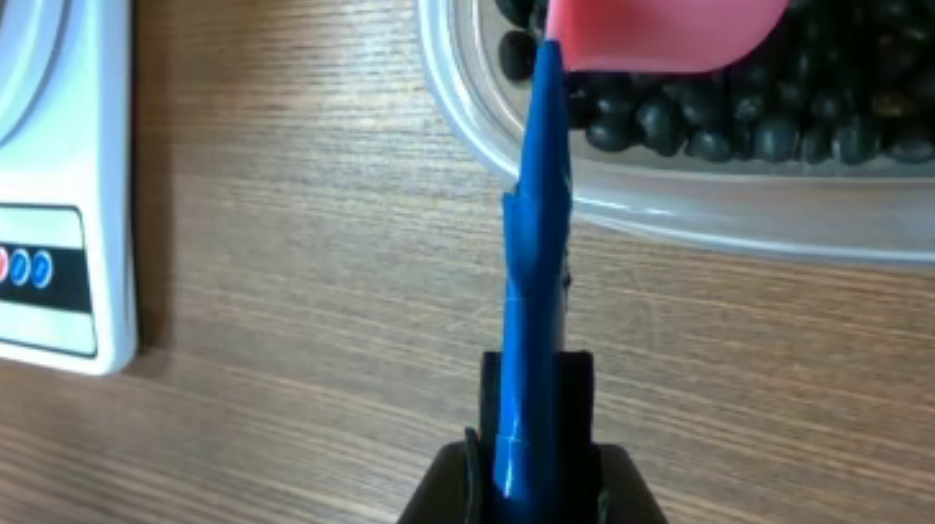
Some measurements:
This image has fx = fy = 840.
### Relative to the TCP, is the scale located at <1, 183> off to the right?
no

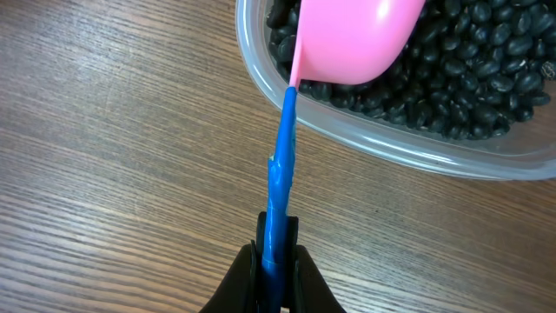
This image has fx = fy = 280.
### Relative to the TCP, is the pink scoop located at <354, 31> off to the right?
yes

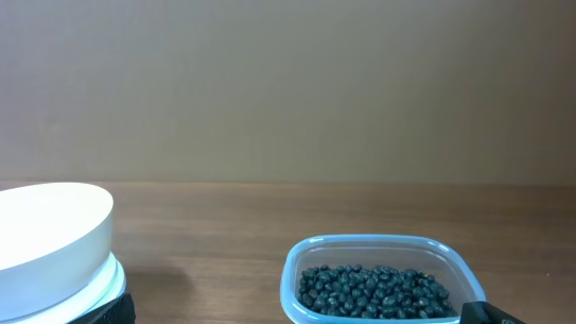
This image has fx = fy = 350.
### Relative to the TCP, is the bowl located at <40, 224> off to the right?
no

